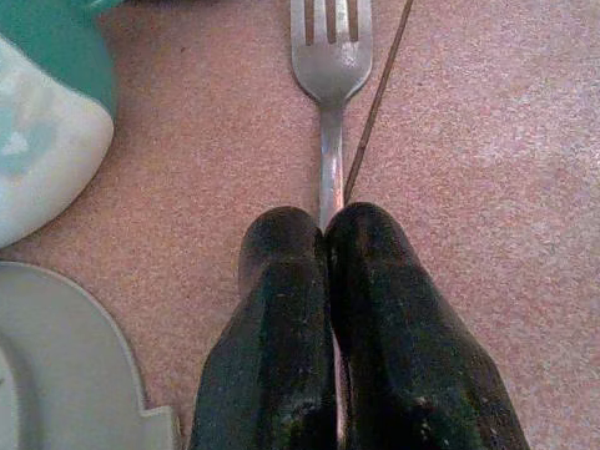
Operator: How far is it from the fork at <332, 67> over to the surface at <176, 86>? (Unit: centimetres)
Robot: 4.5 cm
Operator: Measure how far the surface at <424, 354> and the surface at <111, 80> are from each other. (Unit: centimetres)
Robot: 9.0 cm
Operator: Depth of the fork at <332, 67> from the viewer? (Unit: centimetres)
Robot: 13.5 cm
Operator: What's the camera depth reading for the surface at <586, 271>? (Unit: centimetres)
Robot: 10.0 cm
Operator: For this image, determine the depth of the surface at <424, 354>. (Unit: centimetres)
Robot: 6.2 cm
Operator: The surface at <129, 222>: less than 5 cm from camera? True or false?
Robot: false
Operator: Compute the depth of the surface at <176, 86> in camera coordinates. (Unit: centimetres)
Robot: 14.1 cm
